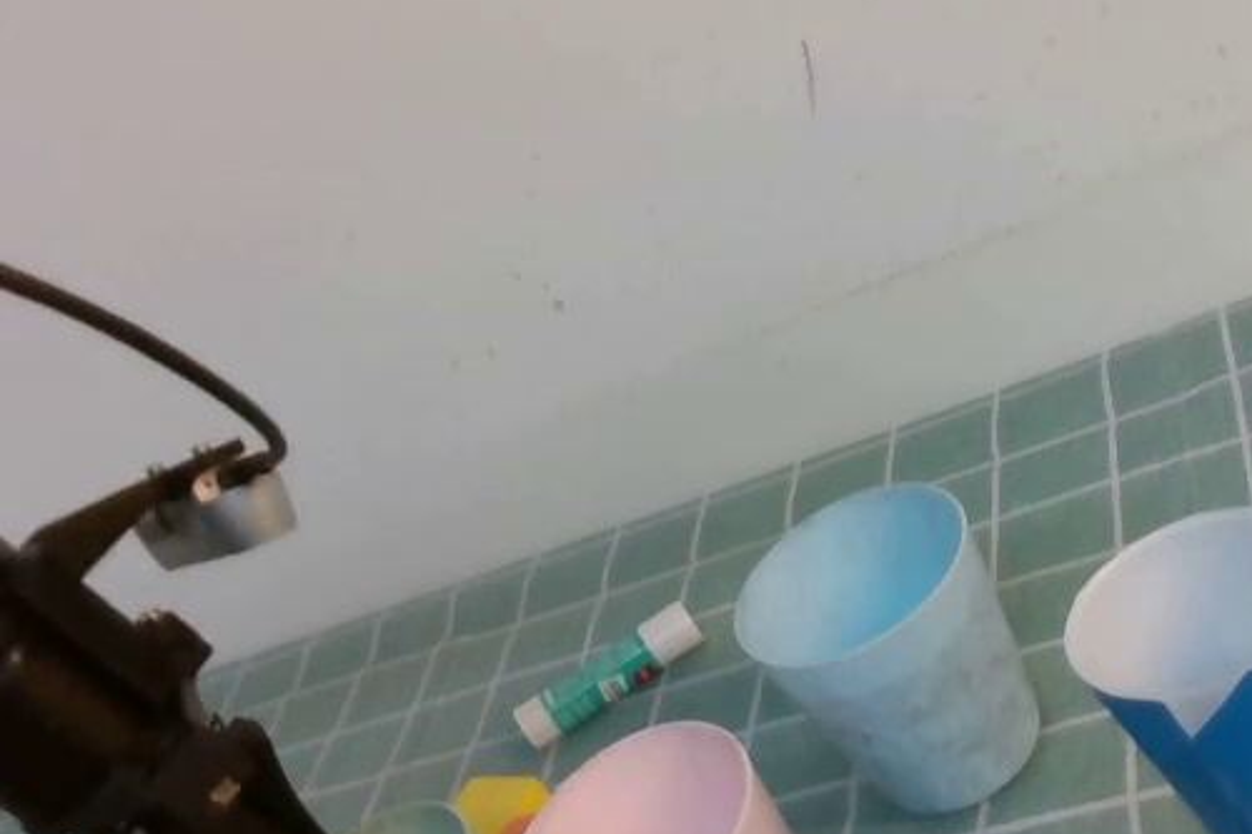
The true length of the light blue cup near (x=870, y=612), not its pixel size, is 0.106 m.
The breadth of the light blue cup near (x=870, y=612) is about 0.071 m.
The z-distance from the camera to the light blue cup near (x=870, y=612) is 0.506 m.
